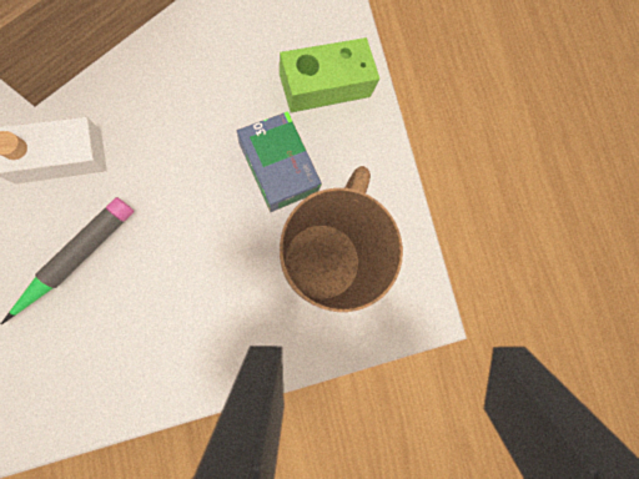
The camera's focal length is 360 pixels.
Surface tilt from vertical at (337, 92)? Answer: Roughly 1 degree
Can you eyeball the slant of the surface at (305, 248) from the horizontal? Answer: Roughly 0 degrees
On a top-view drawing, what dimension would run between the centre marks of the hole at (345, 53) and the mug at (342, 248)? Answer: Roughly 16.2 cm
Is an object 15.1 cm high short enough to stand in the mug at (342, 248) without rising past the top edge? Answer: Nope
